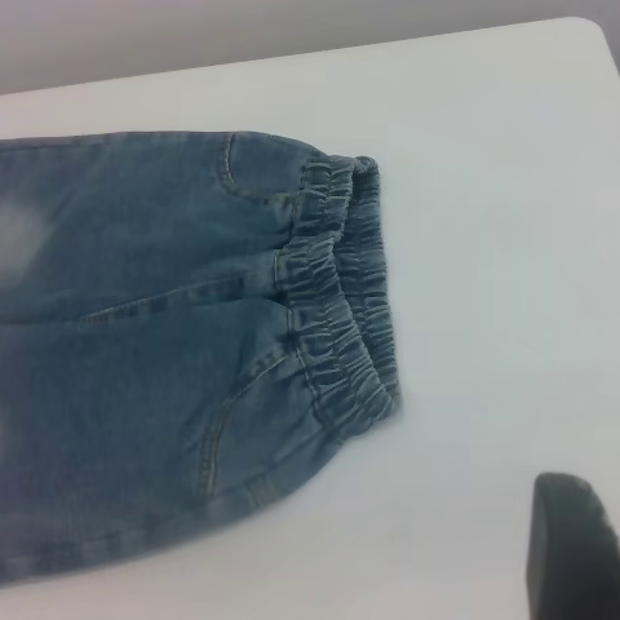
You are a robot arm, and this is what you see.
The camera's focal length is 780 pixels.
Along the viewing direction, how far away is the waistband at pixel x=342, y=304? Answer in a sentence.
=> Seen from the camera, the waistband at pixel x=342, y=304 lies at a depth of 53.3 cm.
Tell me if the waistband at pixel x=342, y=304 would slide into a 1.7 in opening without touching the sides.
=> no
